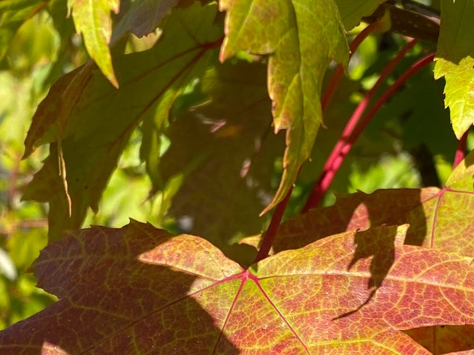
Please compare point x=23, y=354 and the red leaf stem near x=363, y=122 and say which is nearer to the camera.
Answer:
point x=23, y=354
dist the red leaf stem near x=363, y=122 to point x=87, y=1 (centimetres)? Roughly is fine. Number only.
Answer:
10
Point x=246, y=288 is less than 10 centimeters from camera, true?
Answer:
no
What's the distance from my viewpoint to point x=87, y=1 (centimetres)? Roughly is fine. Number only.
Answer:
20
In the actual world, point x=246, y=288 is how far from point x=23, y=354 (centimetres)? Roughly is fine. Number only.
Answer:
5
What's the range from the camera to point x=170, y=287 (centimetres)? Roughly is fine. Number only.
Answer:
23
